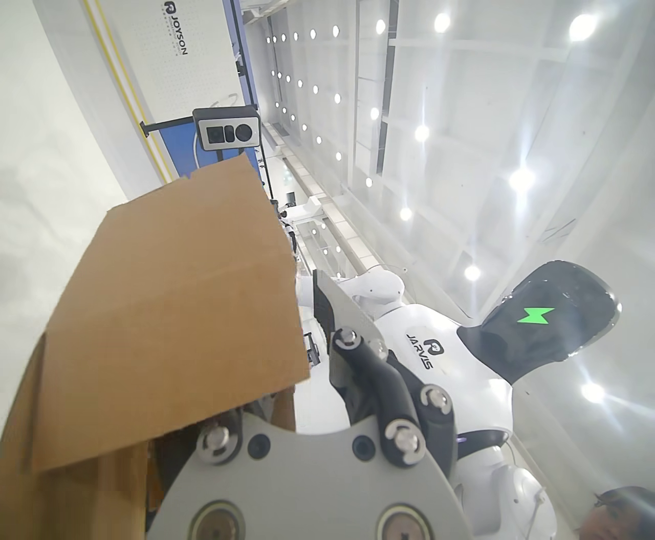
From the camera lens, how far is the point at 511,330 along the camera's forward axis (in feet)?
1.548

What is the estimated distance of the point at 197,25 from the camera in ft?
6.301

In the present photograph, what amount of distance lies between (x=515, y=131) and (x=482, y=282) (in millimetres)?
2473

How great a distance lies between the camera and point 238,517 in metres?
0.045

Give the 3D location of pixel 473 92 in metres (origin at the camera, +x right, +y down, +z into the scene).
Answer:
(2.530, -2.882, 3.655)

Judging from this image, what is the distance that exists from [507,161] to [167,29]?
4655 mm

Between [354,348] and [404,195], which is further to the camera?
[404,195]

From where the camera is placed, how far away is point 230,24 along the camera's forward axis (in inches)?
79.19

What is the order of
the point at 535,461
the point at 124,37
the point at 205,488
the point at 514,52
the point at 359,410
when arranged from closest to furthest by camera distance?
the point at 205,488 < the point at 359,410 < the point at 124,37 < the point at 514,52 < the point at 535,461

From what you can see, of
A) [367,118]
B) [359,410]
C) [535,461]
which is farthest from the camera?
[367,118]

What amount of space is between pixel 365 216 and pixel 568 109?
428.0 centimetres

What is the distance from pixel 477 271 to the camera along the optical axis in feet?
14.462

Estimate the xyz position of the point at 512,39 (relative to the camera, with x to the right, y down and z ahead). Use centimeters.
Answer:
(273.4, -322.9, 296.7)

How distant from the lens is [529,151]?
11.210ft

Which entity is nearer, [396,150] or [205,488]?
[205,488]

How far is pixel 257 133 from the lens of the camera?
0.266 meters

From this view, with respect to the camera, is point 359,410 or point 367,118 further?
point 367,118

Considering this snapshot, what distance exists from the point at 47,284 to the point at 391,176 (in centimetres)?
617.5

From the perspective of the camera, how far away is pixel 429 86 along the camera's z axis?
417.4 centimetres

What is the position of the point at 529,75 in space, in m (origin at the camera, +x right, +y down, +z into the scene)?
(2.927, -2.682, 2.976)

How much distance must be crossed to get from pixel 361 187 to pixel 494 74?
3570 mm

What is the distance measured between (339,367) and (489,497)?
1.545 feet

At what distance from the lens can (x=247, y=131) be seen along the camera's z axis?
261 mm
